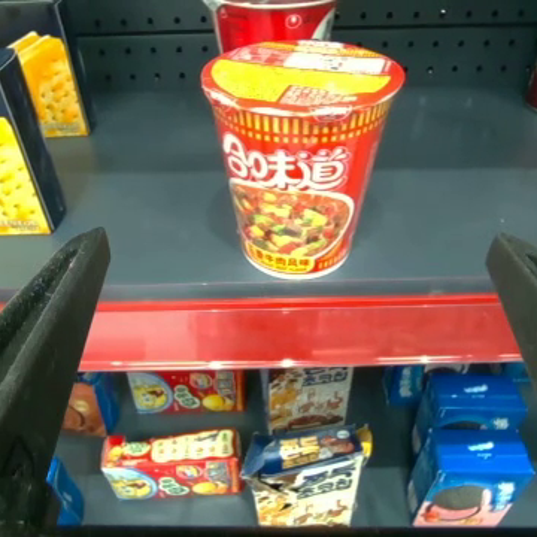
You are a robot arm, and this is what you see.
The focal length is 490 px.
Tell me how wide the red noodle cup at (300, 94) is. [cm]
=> approx. 7.1 cm
